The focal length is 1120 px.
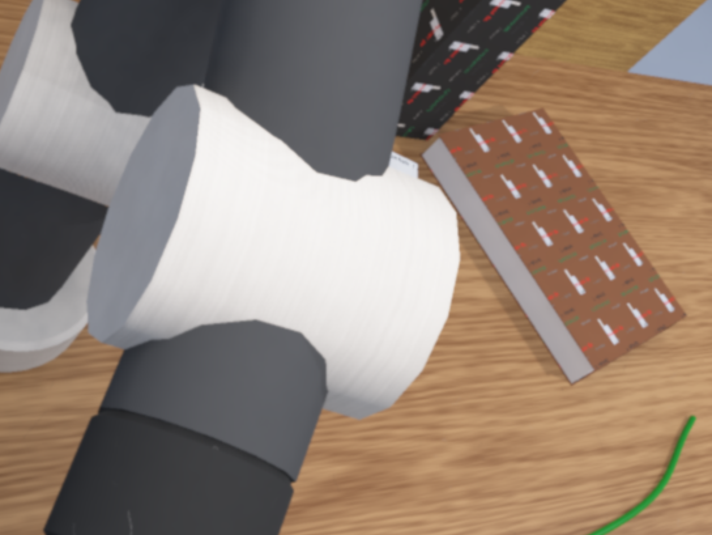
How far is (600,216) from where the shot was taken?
3.437ft

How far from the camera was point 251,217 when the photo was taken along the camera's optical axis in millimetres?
343

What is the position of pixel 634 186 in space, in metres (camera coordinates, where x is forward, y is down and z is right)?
(1.167, -0.085, 0.291)

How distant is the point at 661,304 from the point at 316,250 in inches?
29.04

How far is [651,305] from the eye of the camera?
1018 mm

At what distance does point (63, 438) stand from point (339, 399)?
1.099 feet

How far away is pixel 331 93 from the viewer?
0.36 metres

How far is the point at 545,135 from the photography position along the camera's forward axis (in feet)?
3.50

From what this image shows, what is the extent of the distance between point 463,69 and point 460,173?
0.09 m

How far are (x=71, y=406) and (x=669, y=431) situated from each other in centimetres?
54.5

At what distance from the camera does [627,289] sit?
1010 mm

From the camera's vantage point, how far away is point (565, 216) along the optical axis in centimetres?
101.6

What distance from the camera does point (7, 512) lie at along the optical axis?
2.064ft

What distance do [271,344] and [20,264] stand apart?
311 millimetres

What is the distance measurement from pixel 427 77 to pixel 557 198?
18.6cm

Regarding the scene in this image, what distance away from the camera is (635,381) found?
99.8cm

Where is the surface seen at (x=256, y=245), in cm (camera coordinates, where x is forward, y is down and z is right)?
(34.3, -0.7, -3.0)

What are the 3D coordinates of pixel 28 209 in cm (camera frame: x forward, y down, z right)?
(58.5, -3.0, -17.0)
